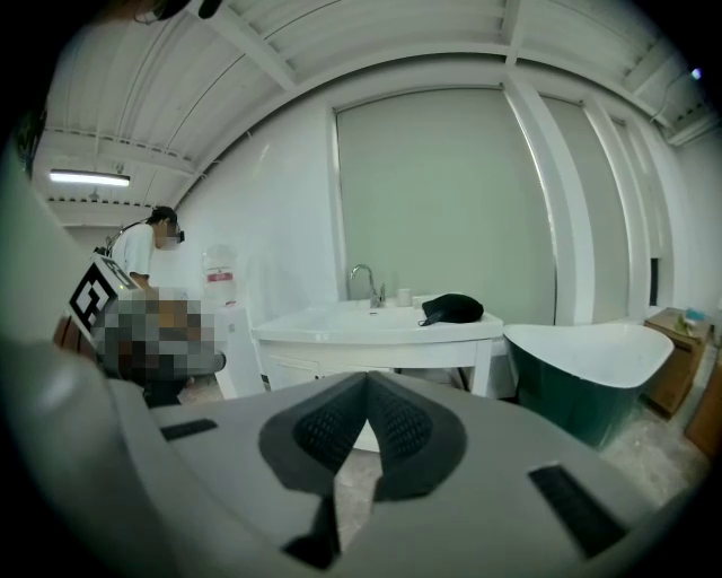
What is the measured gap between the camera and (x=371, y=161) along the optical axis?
1.122 meters

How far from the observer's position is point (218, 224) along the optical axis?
4.930 feet

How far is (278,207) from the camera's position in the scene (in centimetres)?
120.7

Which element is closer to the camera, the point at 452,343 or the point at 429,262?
the point at 452,343

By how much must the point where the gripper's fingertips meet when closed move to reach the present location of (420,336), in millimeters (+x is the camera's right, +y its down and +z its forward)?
(182, 103, 400)

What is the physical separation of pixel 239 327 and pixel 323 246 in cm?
89.4

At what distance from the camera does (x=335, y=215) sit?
3.789 feet

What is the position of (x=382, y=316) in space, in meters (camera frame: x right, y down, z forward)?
(0.103, 0.163, 0.919)

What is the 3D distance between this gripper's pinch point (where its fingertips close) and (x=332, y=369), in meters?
0.613

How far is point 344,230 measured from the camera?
1.220 m

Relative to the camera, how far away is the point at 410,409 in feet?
0.224

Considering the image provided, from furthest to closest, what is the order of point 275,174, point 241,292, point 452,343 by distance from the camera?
point 241,292 → point 275,174 → point 452,343

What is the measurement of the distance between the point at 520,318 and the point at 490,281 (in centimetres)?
36.7

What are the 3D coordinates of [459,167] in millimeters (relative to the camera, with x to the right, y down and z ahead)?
(670, -838, 959)

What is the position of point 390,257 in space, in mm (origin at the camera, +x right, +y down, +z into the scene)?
(183, -199, 1146)

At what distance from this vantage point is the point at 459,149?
0.940 metres

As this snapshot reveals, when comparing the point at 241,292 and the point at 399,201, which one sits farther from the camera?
the point at 241,292

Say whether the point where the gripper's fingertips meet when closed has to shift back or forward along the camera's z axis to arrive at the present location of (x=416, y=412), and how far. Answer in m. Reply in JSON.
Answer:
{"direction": "back", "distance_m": 0.043}

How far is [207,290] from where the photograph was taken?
1.004m

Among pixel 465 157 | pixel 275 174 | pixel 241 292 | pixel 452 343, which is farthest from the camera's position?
pixel 241 292

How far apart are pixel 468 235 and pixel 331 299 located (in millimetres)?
1013

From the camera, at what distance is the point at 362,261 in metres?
1.201

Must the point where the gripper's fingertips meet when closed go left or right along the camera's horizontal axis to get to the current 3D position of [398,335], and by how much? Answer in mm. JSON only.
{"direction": "right", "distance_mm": 117}

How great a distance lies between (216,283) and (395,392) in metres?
1.454

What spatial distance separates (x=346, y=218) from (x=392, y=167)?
19.90 inches

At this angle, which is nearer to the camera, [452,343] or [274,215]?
[452,343]

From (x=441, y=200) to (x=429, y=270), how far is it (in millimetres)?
488
